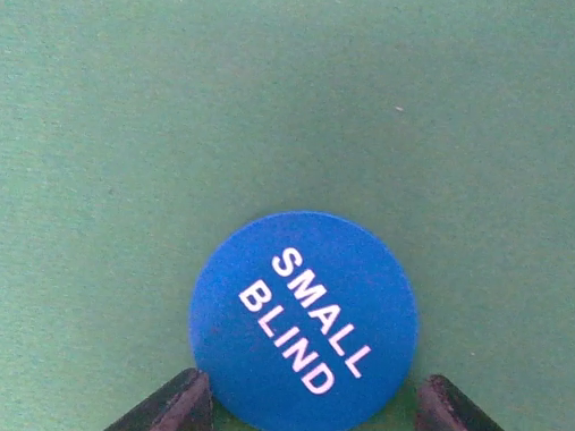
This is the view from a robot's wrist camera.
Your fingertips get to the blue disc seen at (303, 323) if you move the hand 3 millimeters left, 17 millimeters up and 3 millimeters forward.
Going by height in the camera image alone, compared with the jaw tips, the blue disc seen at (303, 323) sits higher.
